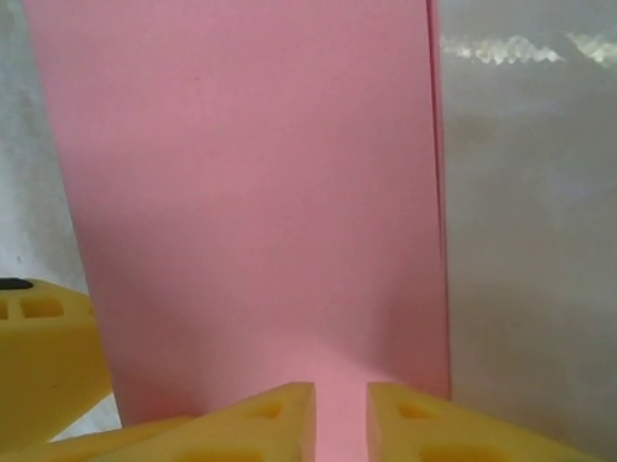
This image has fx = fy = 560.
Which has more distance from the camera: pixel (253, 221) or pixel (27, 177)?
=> Pixel (27, 177)
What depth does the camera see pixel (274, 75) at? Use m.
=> About 0.098 metres
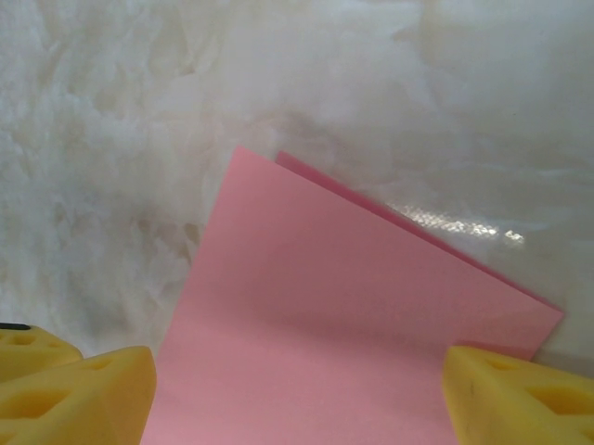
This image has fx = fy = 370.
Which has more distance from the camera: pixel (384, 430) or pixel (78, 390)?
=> Pixel (384, 430)
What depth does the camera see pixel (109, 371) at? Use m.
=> About 0.076 metres
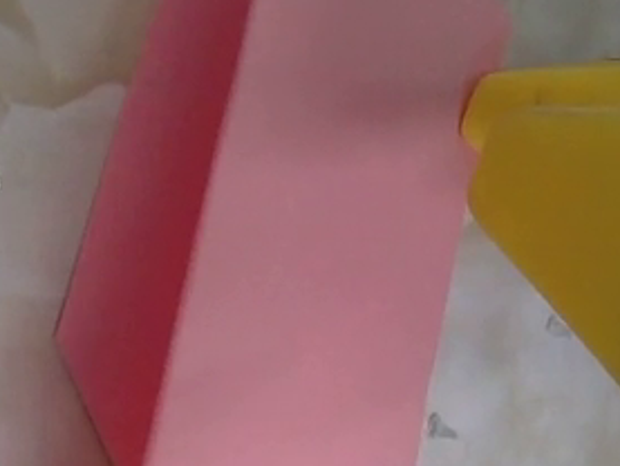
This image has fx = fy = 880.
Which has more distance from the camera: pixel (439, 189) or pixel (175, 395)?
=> Pixel (439, 189)
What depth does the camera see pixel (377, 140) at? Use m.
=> About 0.185 metres
